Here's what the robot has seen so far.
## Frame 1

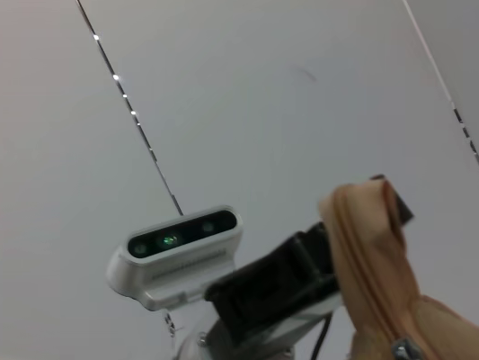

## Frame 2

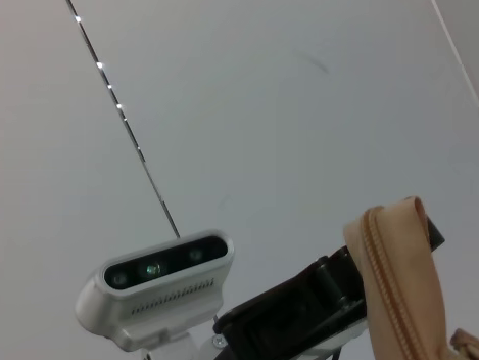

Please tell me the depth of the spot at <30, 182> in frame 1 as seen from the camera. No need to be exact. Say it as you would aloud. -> seventy-one centimetres
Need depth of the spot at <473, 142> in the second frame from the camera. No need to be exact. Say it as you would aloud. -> seventy-seven centimetres
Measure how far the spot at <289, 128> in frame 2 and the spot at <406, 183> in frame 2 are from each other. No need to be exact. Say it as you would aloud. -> sixteen centimetres
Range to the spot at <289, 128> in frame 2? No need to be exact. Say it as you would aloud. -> seventy-five centimetres
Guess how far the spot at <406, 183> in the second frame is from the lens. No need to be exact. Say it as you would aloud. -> seventy-six centimetres
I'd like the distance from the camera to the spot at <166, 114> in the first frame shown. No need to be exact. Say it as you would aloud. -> seventy-three centimetres
